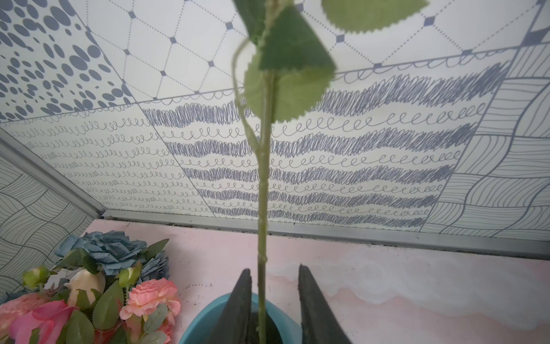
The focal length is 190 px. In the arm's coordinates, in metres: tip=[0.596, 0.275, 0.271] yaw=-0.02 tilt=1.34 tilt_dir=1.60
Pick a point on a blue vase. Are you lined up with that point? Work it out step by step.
Blue vase: at (202, 315)
Spot straight below the gripper: (284, 302)
Error right in the picture ≈ -0.050 m
Error up in the picture ≈ -0.006 m
Picture right, in the arm's axes = (cos(yaw), sin(yaw)) = (cos(-0.02), sin(-0.02)) = (1.000, -0.020)
Picture up, in the arm's axes = (-sin(yaw), cos(yaw)) = (0.020, 1.000)
Move = error right · picture right + error up · picture up = -0.050 · (1.000, -0.020) + (-0.006) · (0.020, 1.000) = (-0.050, -0.005) m
New position = tip + move = (0.596, 0.275) + (-0.050, -0.005) = (0.546, 0.270) m
Distance to move = √((-0.050)² + (-0.005)²) = 0.050 m
Lined up (within 0.02 m)? 0.050 ≥ 0.02, so no
